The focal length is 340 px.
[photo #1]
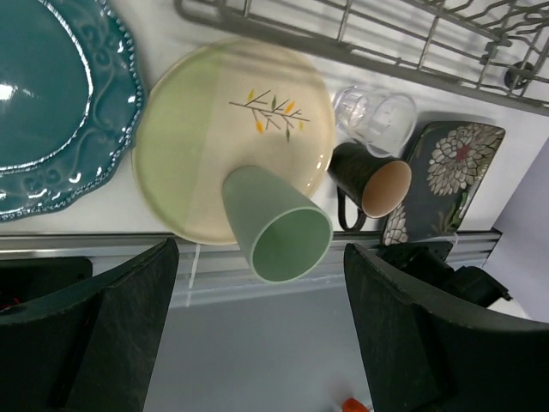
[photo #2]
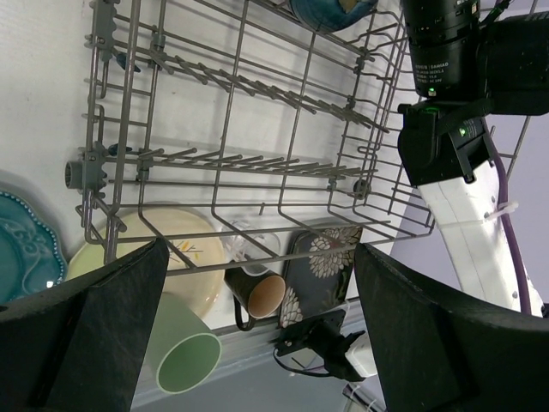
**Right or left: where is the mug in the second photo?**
Left.

